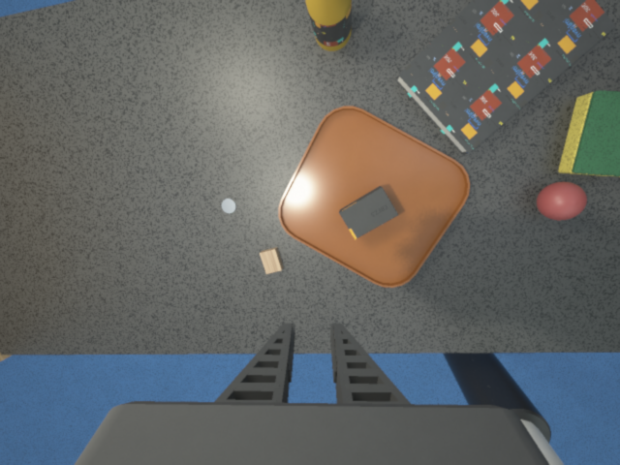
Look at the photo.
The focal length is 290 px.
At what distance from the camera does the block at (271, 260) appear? 437 millimetres.
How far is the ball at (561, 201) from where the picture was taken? 340 millimetres.
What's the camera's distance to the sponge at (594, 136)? 333 millimetres.
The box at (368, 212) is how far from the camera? 378 millimetres.
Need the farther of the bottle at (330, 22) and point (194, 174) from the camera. Point (194, 174).
